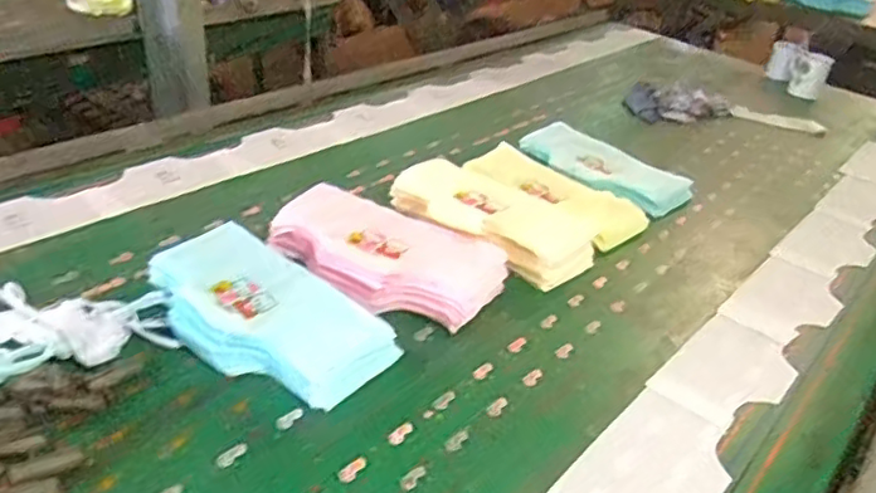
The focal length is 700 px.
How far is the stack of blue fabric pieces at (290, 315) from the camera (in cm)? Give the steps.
Opposite edges: (158, 253), (361, 387)
Real size ≈ 30.5 cm
Apparent size = √((361 − 158)² + (387 − 253)²) = 243 px
Distance = focal length × real size / apparent size = 700 × 30.5 / 243 = 87.9 cm
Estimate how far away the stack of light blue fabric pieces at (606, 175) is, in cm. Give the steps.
Opposite edges: (526, 134), (684, 204)
Real size ≈ 34.1 cm
Apparent size = √((684 − 526)² + (204 − 134)²) = 173 px
Distance = focal length × real size / apparent size = 700 × 34.1 / 173 = 138.0 cm
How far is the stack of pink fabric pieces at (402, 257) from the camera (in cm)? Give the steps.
Opposite edges: (272, 219), (492, 300)
Real size ≈ 33.7 cm
Apparent size = √((492 − 272)² + (300 − 219)²) = 234 px
Distance = focal length × real size / apparent size = 700 × 33.7 / 234 = 100.8 cm
